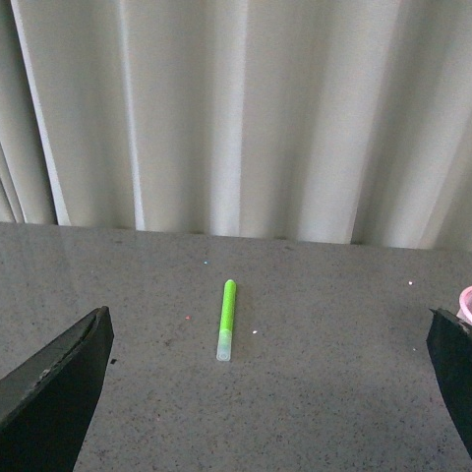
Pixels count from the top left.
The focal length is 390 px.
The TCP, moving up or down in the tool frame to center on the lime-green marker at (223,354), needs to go 26.3 centimeters down.
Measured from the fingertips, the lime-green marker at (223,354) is 35.9 centimeters away.
